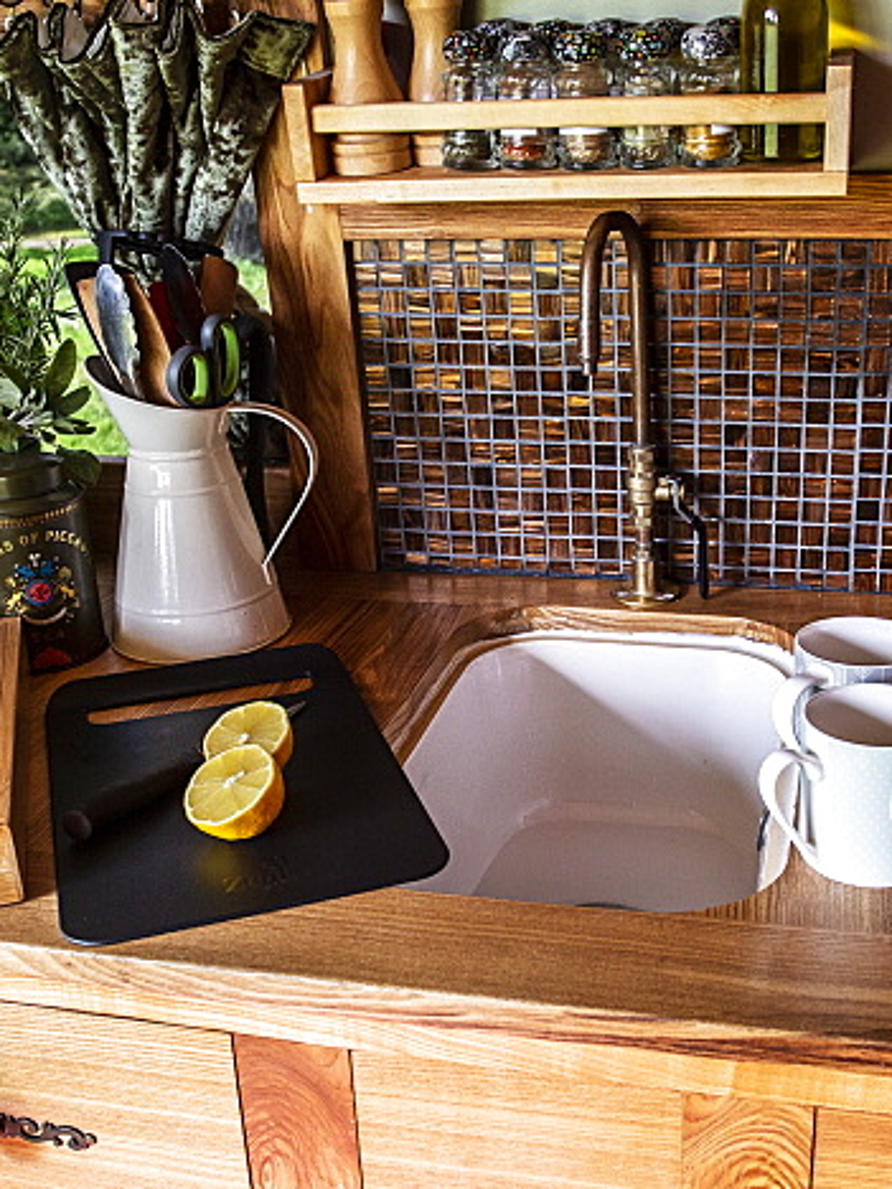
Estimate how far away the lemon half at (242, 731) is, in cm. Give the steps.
Endpoints: (201, 741), (294, 741)
Real size ≈ 8.1 cm
Apparent size = 294 − 201 = 93 px
Focal length ≈ 1420 px
Depth = focal length × real size / apparent size = 1420 × 8.1 / 93 = 123.7 cm
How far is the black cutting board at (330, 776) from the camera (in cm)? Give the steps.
Endpoints: (57, 914), (446, 843)
Real size ≈ 32.2 cm
Apparent size = √((446 − 57)² + (914 − 843)²) = 395 px
Depth = focal length × real size / apparent size = 1420 × 32.2 / 395 = 115.8 cm
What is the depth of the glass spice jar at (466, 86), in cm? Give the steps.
Endpoints: (468, 31), (466, 169)
Real size ≈ 13.5 cm
Apparent size = √((468 − 466)² + (169 − 31)²) = 138 px
Depth = focal length × real size / apparent size = 1420 × 13.5 / 138 = 138.9 cm
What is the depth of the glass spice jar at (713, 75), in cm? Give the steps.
Endpoints: (707, 21), (709, 168)
Real size ≈ 13.7 cm
Apparent size = √((709 − 707)² + (168 − 21)²) = 147 px
Depth = focal length × real size / apparent size = 1420 × 13.7 / 147 = 132.3 cm
